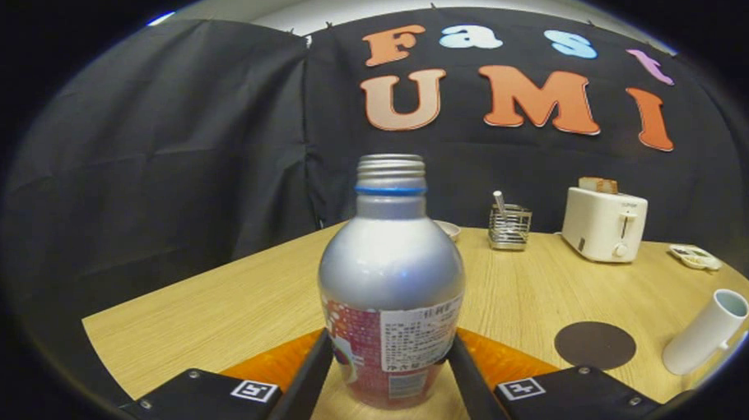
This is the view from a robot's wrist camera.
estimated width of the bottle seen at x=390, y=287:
2.5 inches
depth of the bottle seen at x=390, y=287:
4.0 inches
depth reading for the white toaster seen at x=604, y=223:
14.6 inches
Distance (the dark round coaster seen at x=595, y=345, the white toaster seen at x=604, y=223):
12.4 inches
